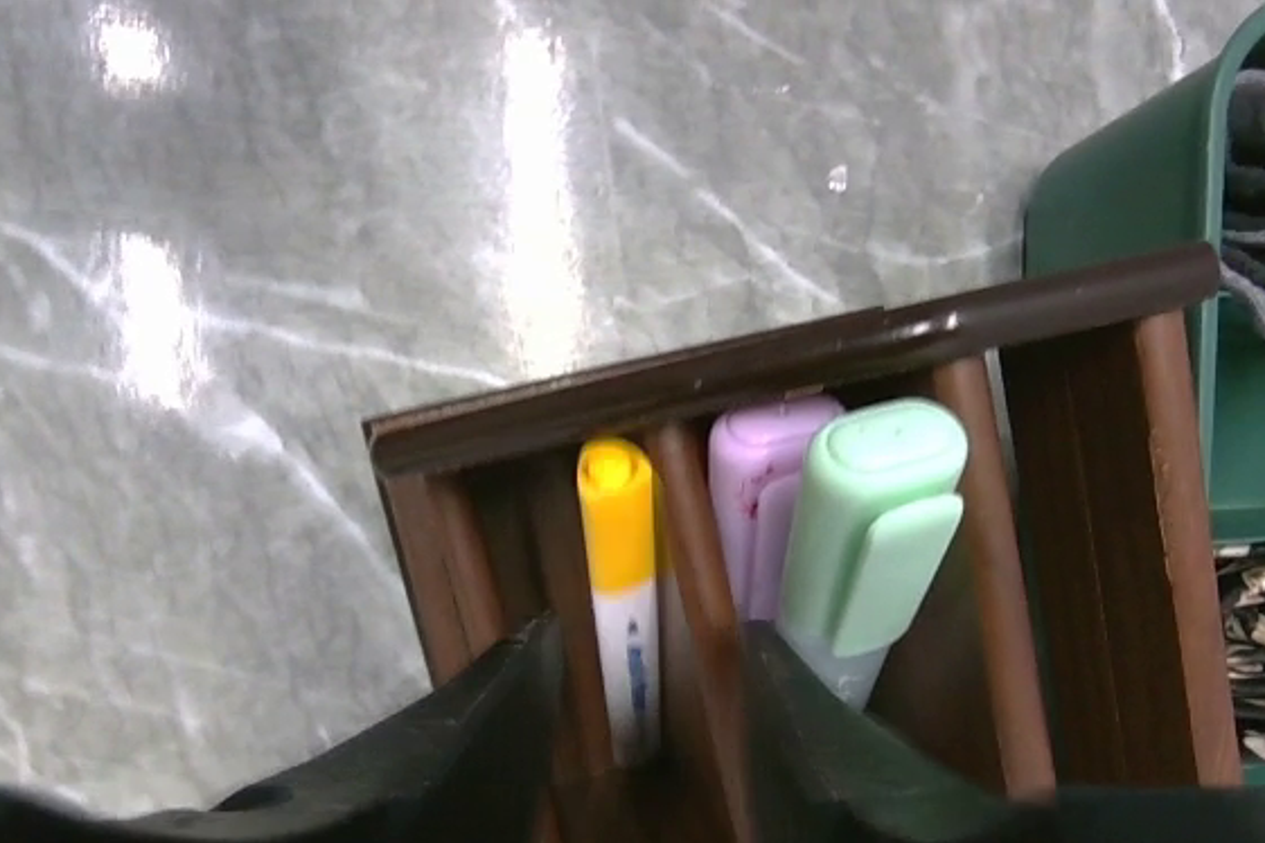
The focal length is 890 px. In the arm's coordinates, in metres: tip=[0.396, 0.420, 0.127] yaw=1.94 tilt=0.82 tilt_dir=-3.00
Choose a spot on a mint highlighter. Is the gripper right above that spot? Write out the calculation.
Mint highlighter: pixel (876, 515)
Where the gripper would land: (623, 615)
Error right in the image ≈ 0.026 m
Error up in the image ≈ 0.022 m
Image right, in the arm's axes = (cos(yaw), sin(yaw)) = (cos(1.94), sin(1.94)) = (-0.361, 0.933)
Image up, in the arm's axes = (-sin(yaw), cos(yaw)) = (-0.933, -0.361)
Move = error right * image right + error up * image up = 0.026 * (-0.361, 0.933) + 0.022 * (-0.933, -0.361) = (-0.030, 0.016) m
Target = tip + move = (0.396, 0.420) + (-0.030, 0.016) = (0.366, 0.436) m
Length of the move = sqrt((-0.030)^2 + 0.016^2) = 0.034 m
Lined up (within 0.02 m)? 0.034 >= 0.02, so no
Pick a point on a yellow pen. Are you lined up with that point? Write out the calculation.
Yellow pen: pixel (616, 474)
Where the gripper would land: (623, 615)
Error right in the image ≈ -0.004 m
Error up in the image ≈ 0.027 m
Image right, in the arm's axes = (cos(yaw), sin(yaw)) = (cos(1.94), sin(1.94)) = (-0.361, 0.933)
Image up, in the arm's axes = (-sin(yaw), cos(yaw)) = (-0.933, -0.361)
Move = error right * image right + error up * image up = -0.004 * (-0.361, 0.933) + 0.027 * (-0.933, -0.361) = (-0.024, -0.013) m
Target = tip + move = (0.396, 0.420) + (-0.024, -0.013) = (0.372, 0.407) m
Length of the move = sqrt((-0.024)^2 + (-0.013)^2) = 0.027 m
Lined up (within 0.02 m)? 0.027 >= 0.02, so no
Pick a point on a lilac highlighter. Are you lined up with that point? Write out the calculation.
Lilac highlighter: pixel (756, 442)
Where the gripper would land: (623, 615)
Error right in the image ≈ 0.017 m
Error up in the image ≈ 0.032 m
Image right, in the arm's axes = (cos(yaw), sin(yaw)) = (cos(1.94), sin(1.94)) = (-0.361, 0.933)
Image up, in the arm's axes = (-sin(yaw), cos(yaw)) = (-0.933, -0.361)
Move = error right * image right + error up * image up = 0.017 * (-0.361, 0.933) + 0.032 * (-0.933, -0.361) = (-0.036, 0.004) m
Target = tip + move = (0.396, 0.420) + (-0.036, 0.004) = (0.360, 0.424) m
Length of the move = sqrt((-0.036)^2 + 0.004^2) = 0.036 m
Lined up (within 0.02 m)? 0.036 >= 0.02, so no
